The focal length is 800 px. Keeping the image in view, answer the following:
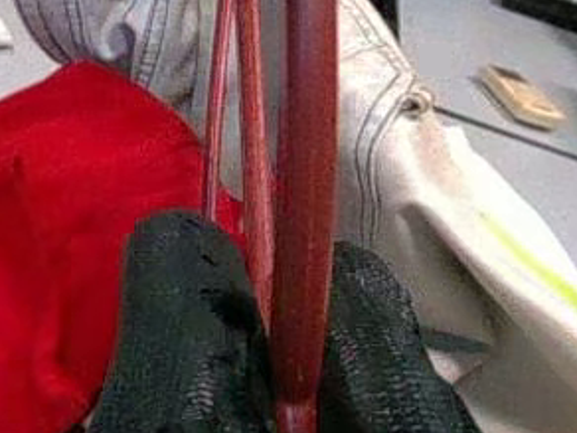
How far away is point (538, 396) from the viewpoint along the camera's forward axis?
282mm

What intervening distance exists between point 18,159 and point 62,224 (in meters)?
0.036

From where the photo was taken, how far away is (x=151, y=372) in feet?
0.202

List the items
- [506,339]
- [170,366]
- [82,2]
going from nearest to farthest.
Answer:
1. [170,366]
2. [506,339]
3. [82,2]

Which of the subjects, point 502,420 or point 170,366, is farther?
point 502,420

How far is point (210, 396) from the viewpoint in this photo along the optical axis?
0.060 m

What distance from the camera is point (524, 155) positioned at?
733 mm

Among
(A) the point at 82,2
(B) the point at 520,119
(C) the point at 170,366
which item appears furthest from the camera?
(B) the point at 520,119

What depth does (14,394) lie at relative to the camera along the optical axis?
238 millimetres

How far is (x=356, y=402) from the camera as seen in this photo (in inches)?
2.53

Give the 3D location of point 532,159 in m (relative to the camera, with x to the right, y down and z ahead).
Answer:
(0.211, -0.051, 0.736)

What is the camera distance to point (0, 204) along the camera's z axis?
271 millimetres

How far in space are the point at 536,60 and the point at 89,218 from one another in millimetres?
861

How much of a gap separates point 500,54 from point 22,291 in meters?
0.847

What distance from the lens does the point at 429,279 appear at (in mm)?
279

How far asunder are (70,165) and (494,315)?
156 mm

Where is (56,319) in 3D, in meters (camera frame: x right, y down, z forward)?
(-0.076, 0.033, 0.255)

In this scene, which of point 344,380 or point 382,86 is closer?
point 344,380

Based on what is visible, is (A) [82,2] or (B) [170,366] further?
(A) [82,2]

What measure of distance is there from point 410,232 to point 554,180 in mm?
475

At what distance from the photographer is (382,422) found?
0.204ft

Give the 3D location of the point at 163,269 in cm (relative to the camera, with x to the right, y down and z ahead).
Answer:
(-1.2, 0.5, 7.3)

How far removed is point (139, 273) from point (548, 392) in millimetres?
232
